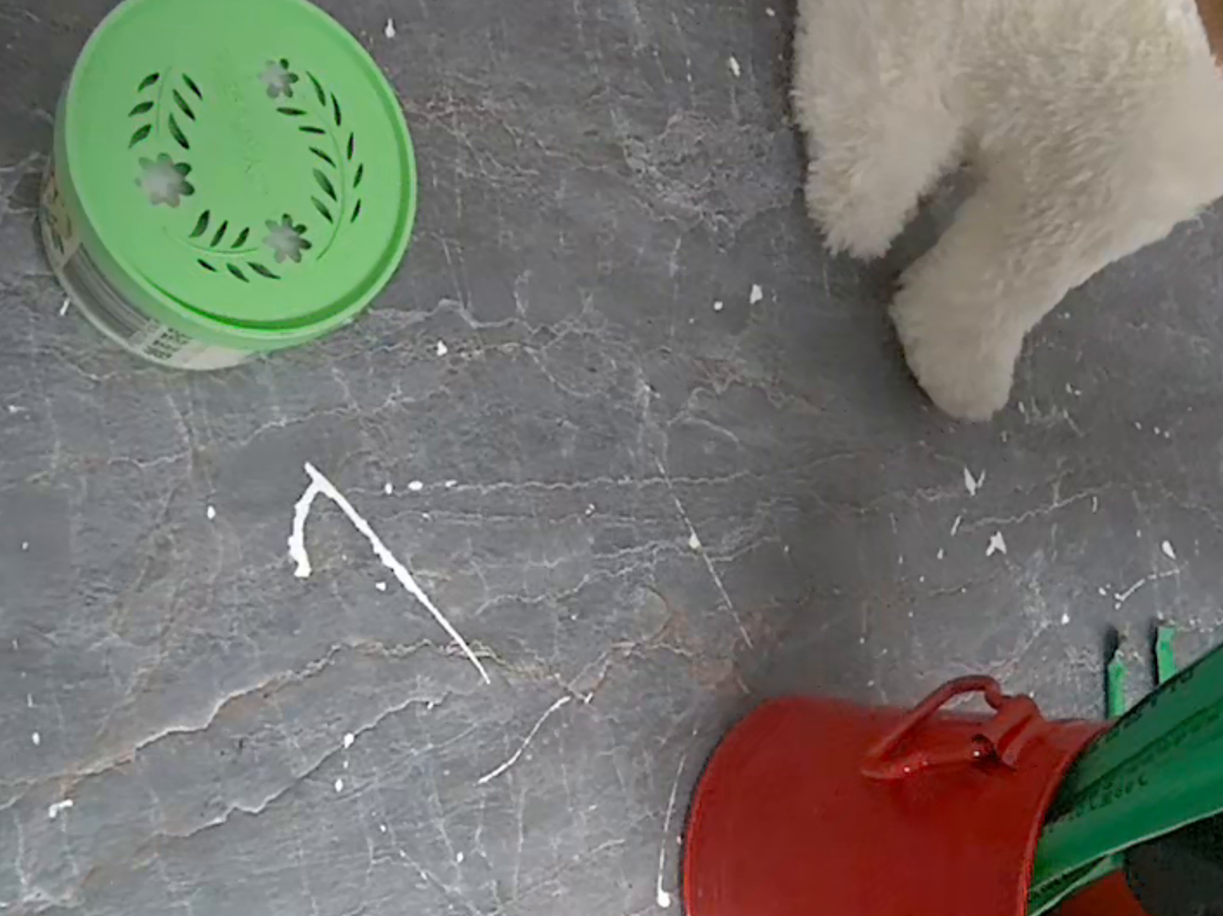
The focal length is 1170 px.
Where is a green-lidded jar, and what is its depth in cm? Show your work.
Pixel: (234, 165)
Edges: (51, 146), (417, 206)
Span in the image = √((417 - 51)² + (206 - 146)²) = 371 px
Physical span ≈ 6.9 cm
Distance from the camera = focal length × physical span / span in the image = 1170 × 6.9 / 371 = 21.8 cm
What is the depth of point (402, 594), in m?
0.29
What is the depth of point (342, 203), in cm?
23.4
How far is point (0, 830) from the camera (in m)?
0.23
